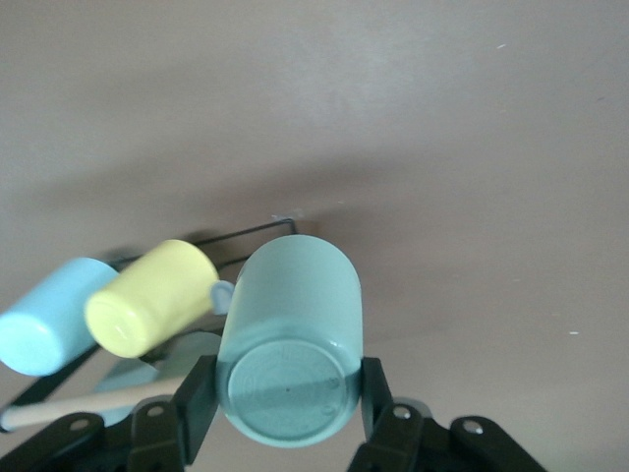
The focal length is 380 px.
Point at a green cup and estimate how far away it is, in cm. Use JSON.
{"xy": [290, 355], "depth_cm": 13.6}
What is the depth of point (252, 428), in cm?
14.4
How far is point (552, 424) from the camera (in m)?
0.474
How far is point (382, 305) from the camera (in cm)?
43.5
